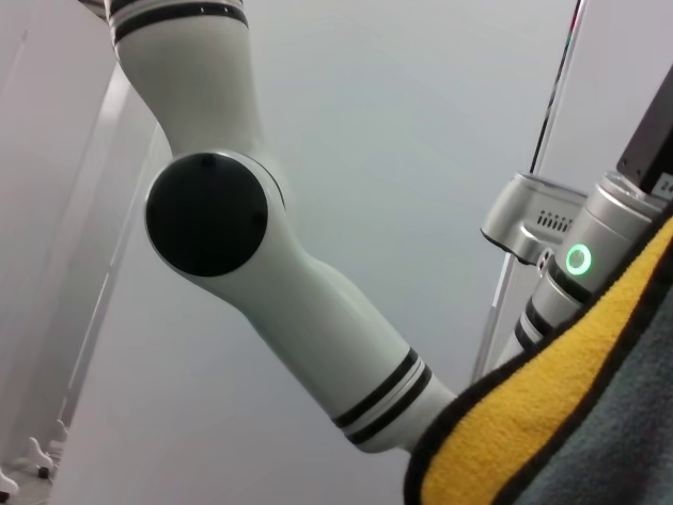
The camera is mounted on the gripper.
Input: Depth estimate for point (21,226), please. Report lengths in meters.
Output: About 1.98 m.
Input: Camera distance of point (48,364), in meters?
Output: About 2.24 m.
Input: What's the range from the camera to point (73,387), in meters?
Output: About 2.41 m.
